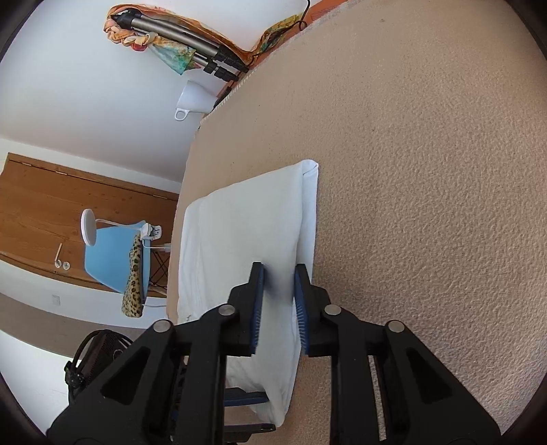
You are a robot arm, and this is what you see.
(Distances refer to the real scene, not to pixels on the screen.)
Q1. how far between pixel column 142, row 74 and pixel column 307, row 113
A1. Approx. 55.1 cm

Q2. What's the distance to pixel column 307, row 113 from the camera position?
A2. Approx. 16.7 cm

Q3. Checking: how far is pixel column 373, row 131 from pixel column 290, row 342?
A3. Approx. 14.5 cm

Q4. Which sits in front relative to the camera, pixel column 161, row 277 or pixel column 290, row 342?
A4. Pixel column 290, row 342

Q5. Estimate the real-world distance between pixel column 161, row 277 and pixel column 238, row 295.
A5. Approx. 117.3 cm

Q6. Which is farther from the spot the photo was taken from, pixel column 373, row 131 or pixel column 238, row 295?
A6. Pixel column 373, row 131

